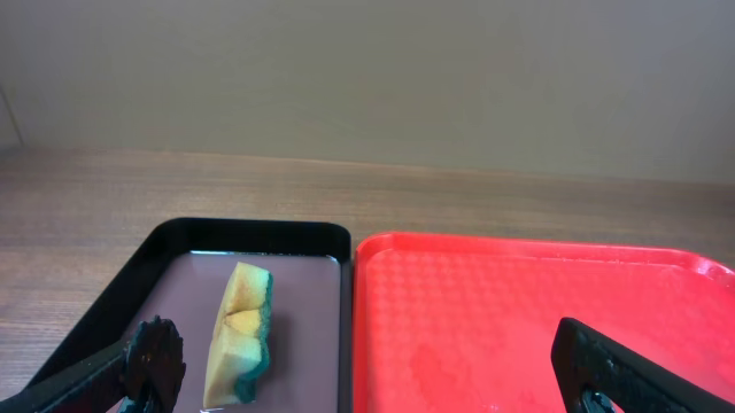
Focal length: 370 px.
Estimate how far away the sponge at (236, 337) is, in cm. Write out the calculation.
Physical size ≈ 4.0 cm
Opposite edges: (212, 333), (267, 344)
Size in pixels = sqrt((267 - 212)^2 + (344 - 333)^2) = 56 px
Depth = focal length * physical size / size in pixels = 370 * 4.0 / 56 = 26.4 cm
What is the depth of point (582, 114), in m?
0.589
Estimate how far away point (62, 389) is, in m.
0.061
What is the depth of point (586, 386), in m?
0.082
